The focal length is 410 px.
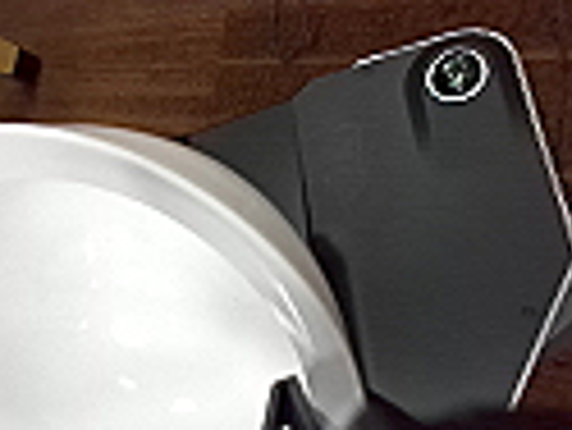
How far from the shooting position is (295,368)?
0.472ft

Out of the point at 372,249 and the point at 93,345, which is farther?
the point at 372,249

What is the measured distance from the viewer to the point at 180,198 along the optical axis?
115mm

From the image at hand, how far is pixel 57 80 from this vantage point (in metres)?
0.935

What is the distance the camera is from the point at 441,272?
0.404m

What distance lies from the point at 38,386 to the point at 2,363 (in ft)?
0.057

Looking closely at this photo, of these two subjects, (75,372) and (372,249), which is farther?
(372,249)

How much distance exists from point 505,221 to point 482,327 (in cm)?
9.7

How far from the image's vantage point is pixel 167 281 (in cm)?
14.8

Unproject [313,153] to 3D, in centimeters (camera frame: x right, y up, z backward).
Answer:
(3.0, 7.0, -47.2)

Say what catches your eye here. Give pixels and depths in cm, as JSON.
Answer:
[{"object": "white bowl", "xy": [89, 285], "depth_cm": 15.5}]

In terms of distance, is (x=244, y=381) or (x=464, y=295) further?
(x=464, y=295)

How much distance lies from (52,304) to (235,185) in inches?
3.61

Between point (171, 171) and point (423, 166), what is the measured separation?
0.357 metres

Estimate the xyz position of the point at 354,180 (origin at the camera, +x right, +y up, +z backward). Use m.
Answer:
(0.073, 0.037, -0.449)

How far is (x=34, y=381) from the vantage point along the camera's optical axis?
6.42 inches

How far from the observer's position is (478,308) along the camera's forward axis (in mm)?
383

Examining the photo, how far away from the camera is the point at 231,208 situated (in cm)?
11.4
